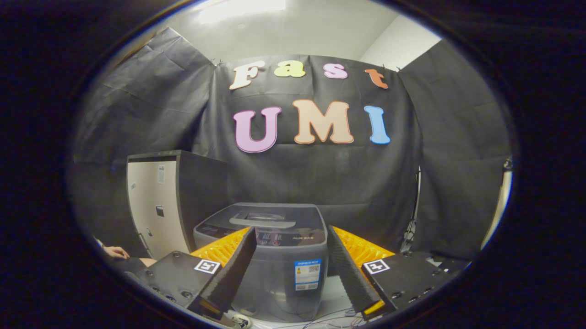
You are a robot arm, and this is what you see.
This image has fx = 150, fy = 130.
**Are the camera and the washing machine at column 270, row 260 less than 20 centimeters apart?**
no

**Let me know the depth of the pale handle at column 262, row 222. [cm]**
roughly 41.0 centimeters

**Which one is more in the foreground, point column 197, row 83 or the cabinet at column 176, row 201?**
the cabinet at column 176, row 201

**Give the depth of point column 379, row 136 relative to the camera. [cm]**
roughly 78.5 centimeters

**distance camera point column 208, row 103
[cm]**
roughly 81.5 centimeters

